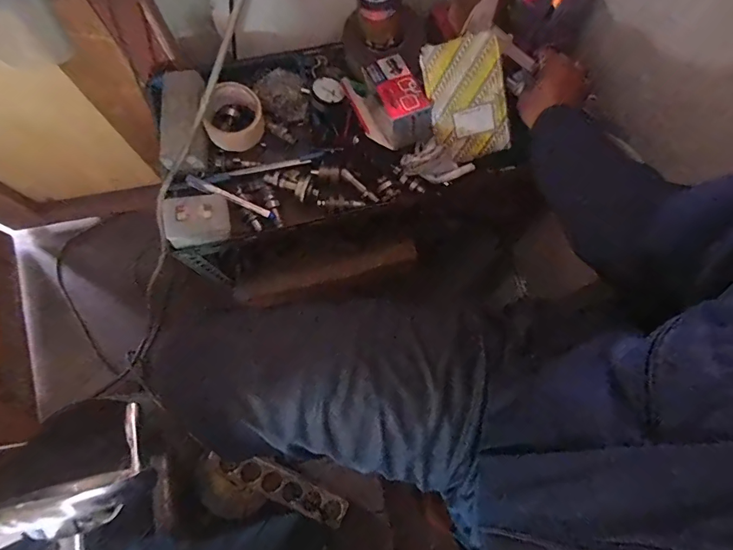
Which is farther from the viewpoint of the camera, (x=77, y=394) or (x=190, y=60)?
(x=77, y=394)

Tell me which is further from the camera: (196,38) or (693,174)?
(196,38)

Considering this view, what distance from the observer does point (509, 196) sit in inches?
29.94

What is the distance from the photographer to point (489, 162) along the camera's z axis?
2.433ft

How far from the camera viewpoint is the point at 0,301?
3.450 feet

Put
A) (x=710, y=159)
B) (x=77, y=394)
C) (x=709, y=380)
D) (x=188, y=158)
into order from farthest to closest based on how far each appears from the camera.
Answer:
1. (x=77, y=394)
2. (x=188, y=158)
3. (x=710, y=159)
4. (x=709, y=380)

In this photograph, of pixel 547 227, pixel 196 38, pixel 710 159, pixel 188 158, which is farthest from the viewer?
pixel 547 227

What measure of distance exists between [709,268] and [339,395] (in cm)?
31.1

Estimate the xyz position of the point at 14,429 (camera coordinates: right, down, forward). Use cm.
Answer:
(-80.4, 35.3, 94.3)

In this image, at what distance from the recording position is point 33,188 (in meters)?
1.015

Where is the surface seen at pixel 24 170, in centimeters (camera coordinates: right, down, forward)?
(-79.1, -24.2, 95.4)

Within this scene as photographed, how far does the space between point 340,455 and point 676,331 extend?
1.088 ft

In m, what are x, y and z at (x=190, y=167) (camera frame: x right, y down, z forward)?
(-0.270, -0.165, 0.632)

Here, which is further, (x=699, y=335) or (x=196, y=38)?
(x=196, y=38)

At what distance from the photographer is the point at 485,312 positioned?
83.2 centimetres

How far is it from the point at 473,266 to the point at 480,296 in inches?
2.47

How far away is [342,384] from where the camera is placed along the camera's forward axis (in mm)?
411

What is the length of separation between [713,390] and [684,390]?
0.048 ft

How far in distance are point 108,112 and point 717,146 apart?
98.7 centimetres

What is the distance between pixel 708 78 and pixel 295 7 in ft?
2.057

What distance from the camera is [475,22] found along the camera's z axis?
596mm

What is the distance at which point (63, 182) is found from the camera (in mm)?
1028

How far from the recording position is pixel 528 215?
76.5 centimetres
